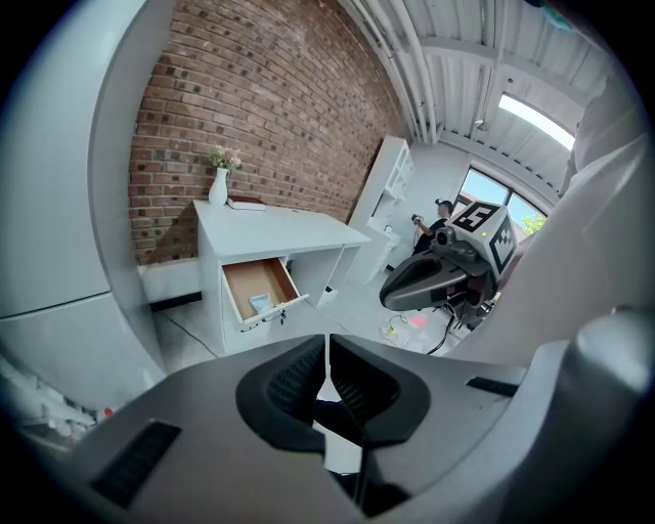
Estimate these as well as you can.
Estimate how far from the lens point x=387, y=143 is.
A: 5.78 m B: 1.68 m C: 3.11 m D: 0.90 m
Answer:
B: 1.68 m
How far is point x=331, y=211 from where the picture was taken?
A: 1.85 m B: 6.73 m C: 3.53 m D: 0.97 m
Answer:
A: 1.85 m
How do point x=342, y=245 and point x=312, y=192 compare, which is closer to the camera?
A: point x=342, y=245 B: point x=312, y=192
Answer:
A: point x=342, y=245
